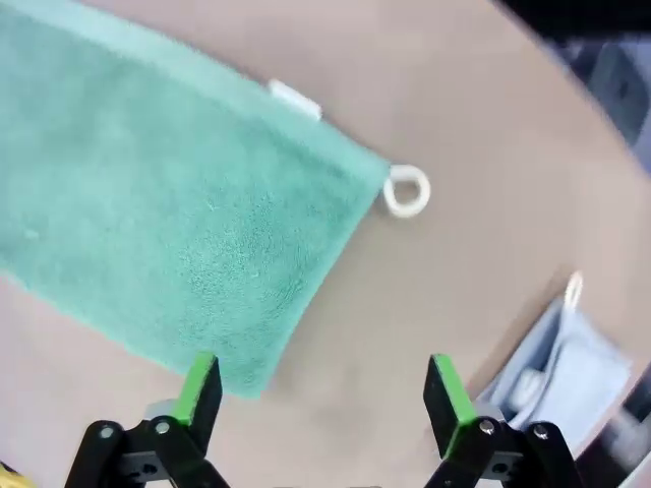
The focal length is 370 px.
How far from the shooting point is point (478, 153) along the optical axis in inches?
8.35

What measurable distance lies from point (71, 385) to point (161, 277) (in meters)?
0.13

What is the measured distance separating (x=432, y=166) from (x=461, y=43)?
0.08 metres

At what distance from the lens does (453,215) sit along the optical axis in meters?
0.22

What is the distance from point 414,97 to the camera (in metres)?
0.20

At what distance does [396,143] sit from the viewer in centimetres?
20.4

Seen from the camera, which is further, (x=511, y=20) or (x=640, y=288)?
(x=640, y=288)

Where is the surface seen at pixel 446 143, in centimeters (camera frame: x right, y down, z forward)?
(7.1, -6.4, 20.8)

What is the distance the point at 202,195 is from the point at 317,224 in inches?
2.64

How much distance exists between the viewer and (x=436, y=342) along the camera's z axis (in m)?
0.25

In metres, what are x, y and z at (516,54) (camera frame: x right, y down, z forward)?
(0.124, -0.129, 0.196)

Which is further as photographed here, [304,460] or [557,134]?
[304,460]

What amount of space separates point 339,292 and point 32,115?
0.750 ft

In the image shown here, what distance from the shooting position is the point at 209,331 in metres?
0.22

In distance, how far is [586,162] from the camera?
0.738 ft

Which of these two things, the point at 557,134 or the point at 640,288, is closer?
the point at 557,134

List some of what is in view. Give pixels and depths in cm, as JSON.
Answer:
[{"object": "blue-grey towel", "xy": [565, 371], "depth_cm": 23.4}, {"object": "green towel", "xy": [174, 203], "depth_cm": 19.6}]

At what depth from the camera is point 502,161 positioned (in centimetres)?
21.6
